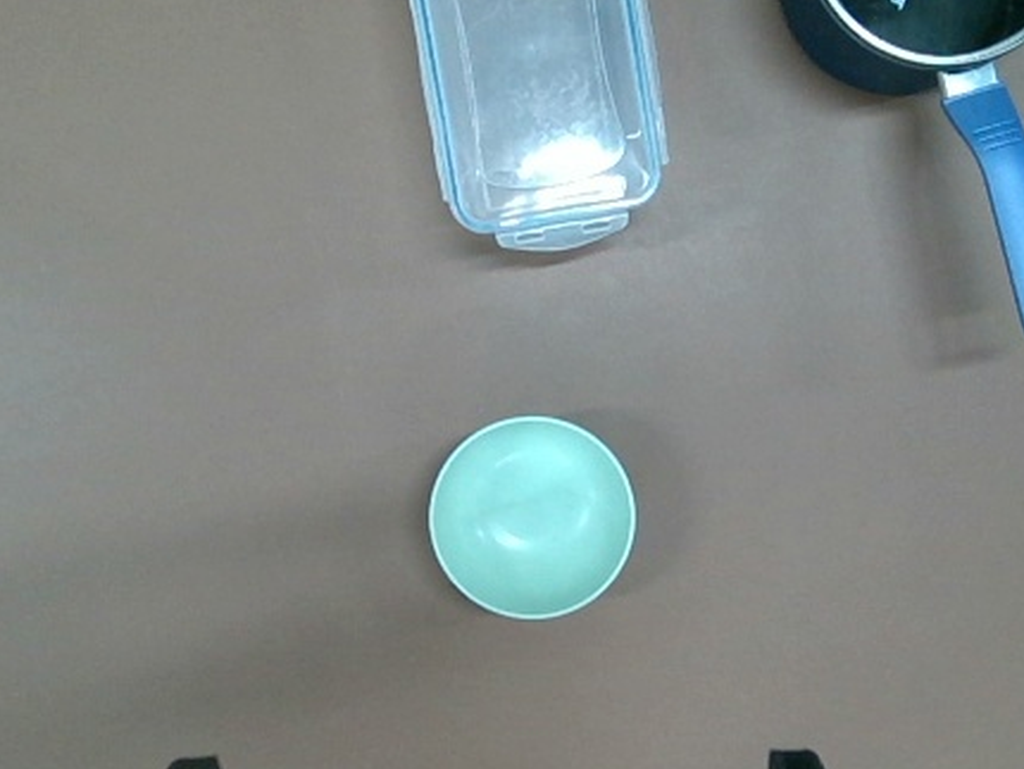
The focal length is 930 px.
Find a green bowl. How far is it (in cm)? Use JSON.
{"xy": [534, 508], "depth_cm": 63.9}
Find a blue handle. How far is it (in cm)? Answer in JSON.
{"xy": [984, 115], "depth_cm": 55.8}
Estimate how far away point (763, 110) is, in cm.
62.4
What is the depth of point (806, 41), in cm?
61.1
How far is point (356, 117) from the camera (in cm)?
62.4
